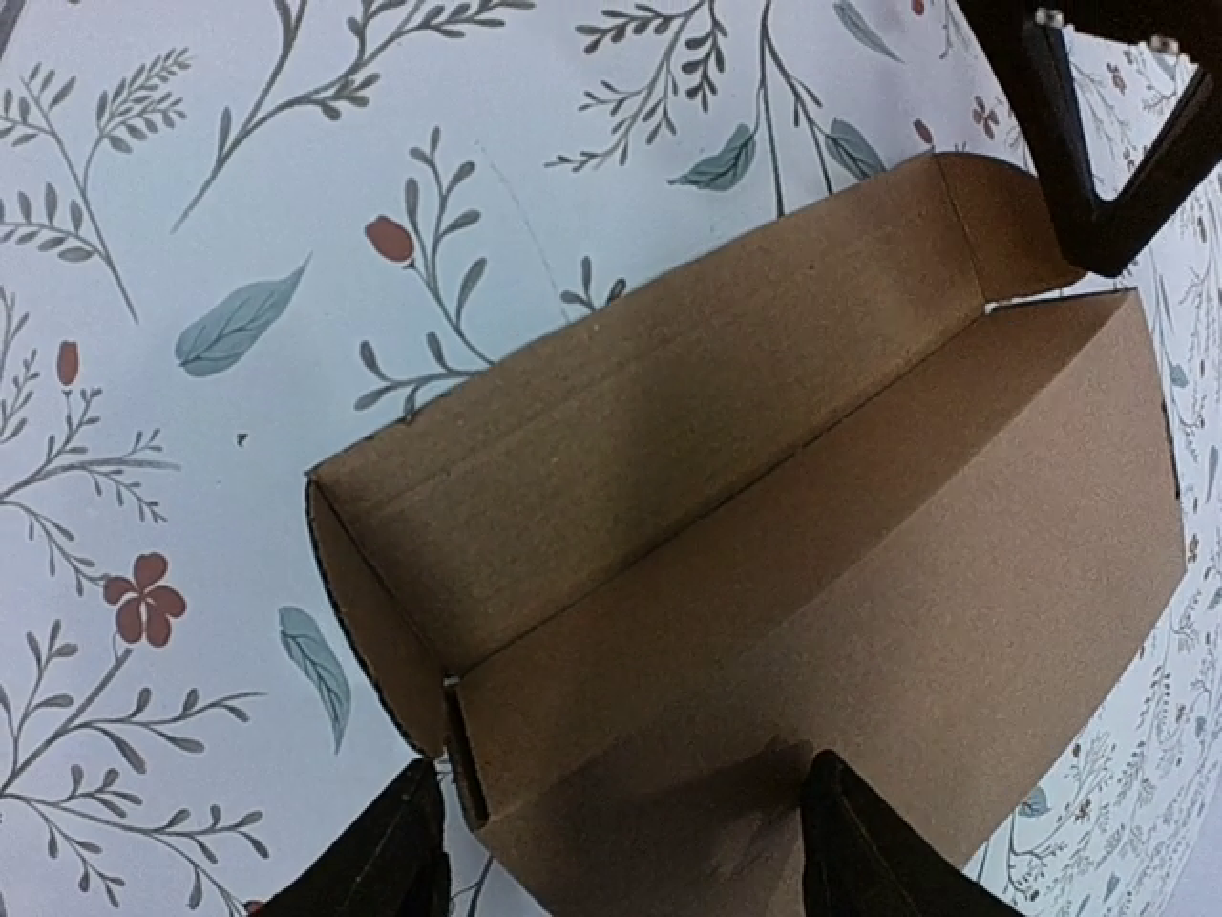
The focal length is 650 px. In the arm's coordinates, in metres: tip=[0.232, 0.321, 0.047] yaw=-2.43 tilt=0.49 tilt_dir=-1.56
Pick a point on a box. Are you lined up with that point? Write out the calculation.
Box: pixel (791, 507)
Where the gripper would land: (621, 790)
Gap right in the picture ≈ 0.039 m
Gap up in the picture ≈ 0.041 m
Picture right, in the arm's axes = (cos(yaw), sin(yaw)) = (cos(-2.43), sin(-2.43)) = (-0.757, -0.653)
Picture up, in the arm's axes = (-sin(yaw), cos(yaw)) = (0.653, -0.757)
Move = gap right × picture right + gap up × picture up = 0.039 × (-0.757, -0.653) + 0.041 × (0.653, -0.757) = (-0.003, -0.057) m
Target = tip + move = (0.232, 0.321) + (-0.003, -0.057) = (0.229, 0.264) m
Length of the move = √((-0.003)² + (-0.057)²) = 0.057 m
Lined up (within 0.02 m)? 0.057 ≥ 0.02, so no
